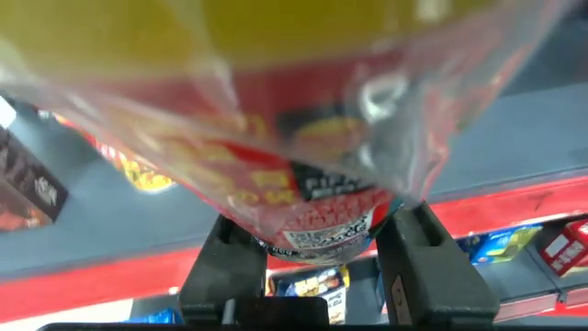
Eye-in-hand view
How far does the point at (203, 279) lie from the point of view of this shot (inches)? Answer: ~3 inches
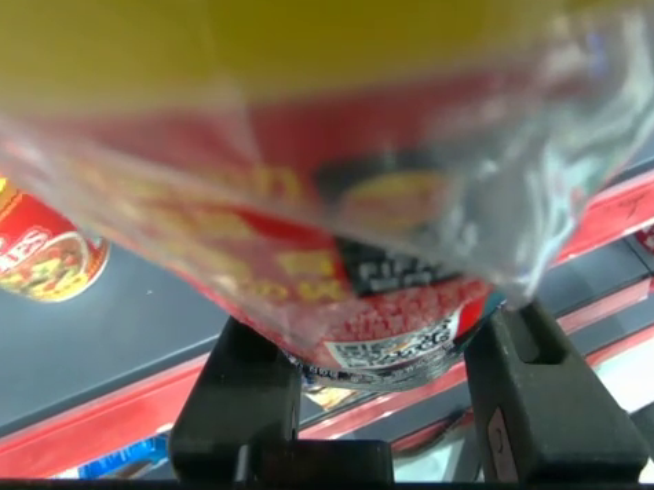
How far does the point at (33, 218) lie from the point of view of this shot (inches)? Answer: ~9 inches
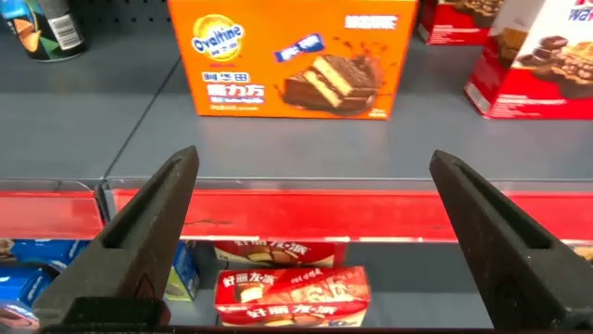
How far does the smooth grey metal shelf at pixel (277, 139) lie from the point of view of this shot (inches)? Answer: ~10 inches
